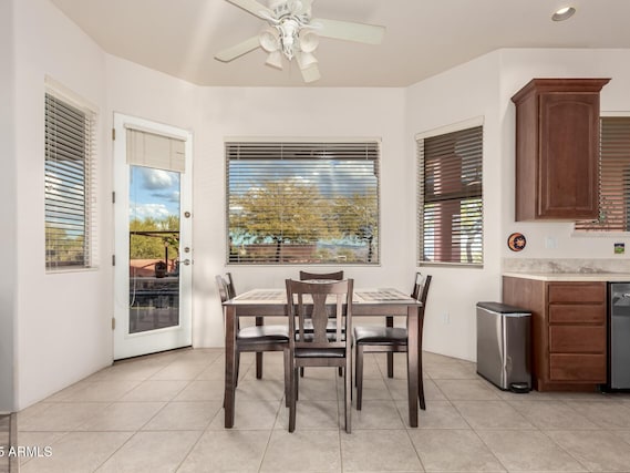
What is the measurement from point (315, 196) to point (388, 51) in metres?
1.67

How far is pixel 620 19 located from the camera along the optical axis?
302cm

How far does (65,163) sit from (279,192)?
2021 mm

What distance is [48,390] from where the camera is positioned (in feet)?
9.60

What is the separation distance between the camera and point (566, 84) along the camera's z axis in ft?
10.1

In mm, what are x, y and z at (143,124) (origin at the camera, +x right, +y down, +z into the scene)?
(-1745, -1140, 3914)

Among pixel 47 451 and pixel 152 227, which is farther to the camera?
pixel 152 227

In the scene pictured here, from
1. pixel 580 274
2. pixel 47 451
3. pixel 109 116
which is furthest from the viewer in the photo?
pixel 109 116

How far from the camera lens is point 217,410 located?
2642mm

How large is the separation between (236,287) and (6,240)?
2126mm

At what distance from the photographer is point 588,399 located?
2761mm

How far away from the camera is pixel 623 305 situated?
277 centimetres

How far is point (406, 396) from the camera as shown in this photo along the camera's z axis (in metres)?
2.83

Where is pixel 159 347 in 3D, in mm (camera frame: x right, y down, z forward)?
(-1627, 1166, 4035)

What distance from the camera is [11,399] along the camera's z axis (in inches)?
103

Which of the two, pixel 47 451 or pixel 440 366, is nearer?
pixel 47 451

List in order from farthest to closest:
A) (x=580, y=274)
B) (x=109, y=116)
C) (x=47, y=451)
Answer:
1. (x=109, y=116)
2. (x=580, y=274)
3. (x=47, y=451)

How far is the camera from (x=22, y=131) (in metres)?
2.71

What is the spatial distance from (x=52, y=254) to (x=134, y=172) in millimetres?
1182

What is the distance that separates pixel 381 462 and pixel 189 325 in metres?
2.88

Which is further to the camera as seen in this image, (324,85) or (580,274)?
(324,85)

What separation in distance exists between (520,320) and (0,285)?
376 cm

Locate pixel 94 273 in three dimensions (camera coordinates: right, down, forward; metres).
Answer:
(-1.99, 0.33, 3.49)
